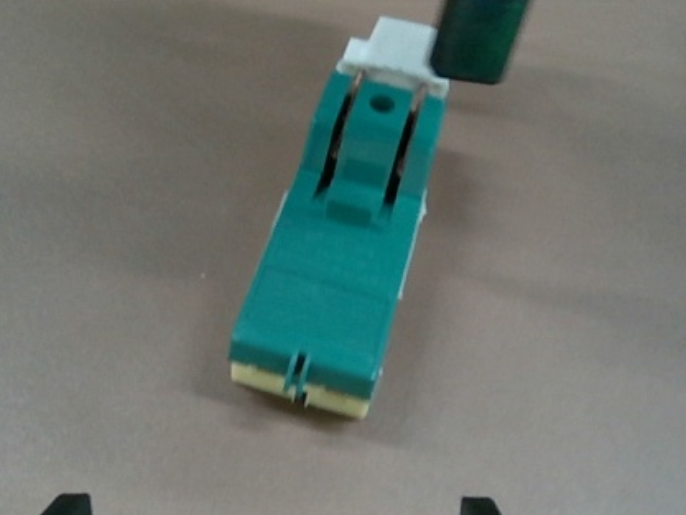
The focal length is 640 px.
1. Nearer to camera: point column 76, row 298, or point column 668, row 4?
Point column 76, row 298.
2. What's the depth to point column 364, row 15? Report lengths in cm. Don't use digits.
Thirty-two centimetres.
3. Looking at this photo, what's the depth of point column 267, row 458? Report lengths in cm. Don't use digits.
Nineteen centimetres.
4. How far off is point column 318, row 377 from whoever took this picture? Report lengths in cm. Don't use digits.
Eighteen centimetres.
5. I want to know how far point column 315, row 347 is from the camera. Report lengths in cm. Don't use digits.
Eighteen centimetres.
6. How far is point column 369, row 288 from me, looking through this camera? Report lengths in cm. Don't use digits.
Nineteen centimetres.
